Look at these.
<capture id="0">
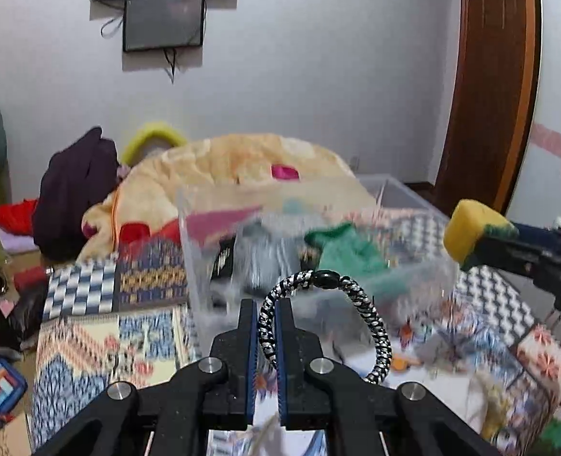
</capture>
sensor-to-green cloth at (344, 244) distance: 0.27 meters
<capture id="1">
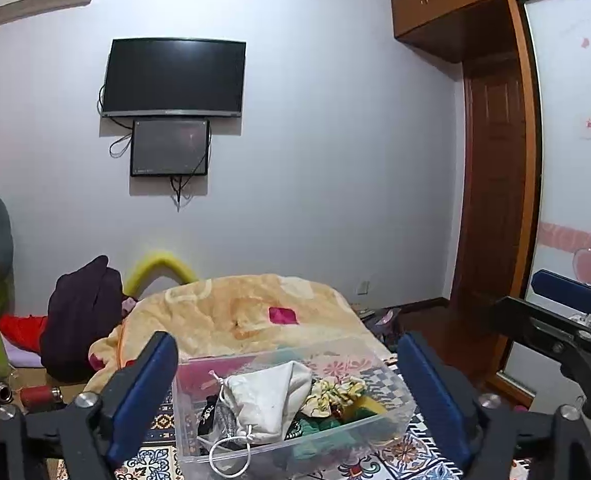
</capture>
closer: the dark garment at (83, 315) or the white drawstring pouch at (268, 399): the white drawstring pouch
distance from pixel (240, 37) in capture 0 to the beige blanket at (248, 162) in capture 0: 0.97 meters
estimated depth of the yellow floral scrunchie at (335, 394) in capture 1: 0.31 meters
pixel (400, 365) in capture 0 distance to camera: 0.21 meters
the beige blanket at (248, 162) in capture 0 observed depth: 0.83 meters
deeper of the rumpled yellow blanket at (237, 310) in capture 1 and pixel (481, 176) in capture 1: pixel (481, 176) in capture 1
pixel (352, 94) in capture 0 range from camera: 1.72 meters
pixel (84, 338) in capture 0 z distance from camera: 0.21 meters
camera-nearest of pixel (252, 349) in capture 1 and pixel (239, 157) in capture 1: pixel (252, 349) in capture 1
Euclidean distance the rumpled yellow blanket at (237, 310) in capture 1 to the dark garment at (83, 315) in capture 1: 0.47 meters
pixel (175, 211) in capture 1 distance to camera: 1.57 meters
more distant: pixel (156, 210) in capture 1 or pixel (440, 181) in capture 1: pixel (440, 181) in capture 1
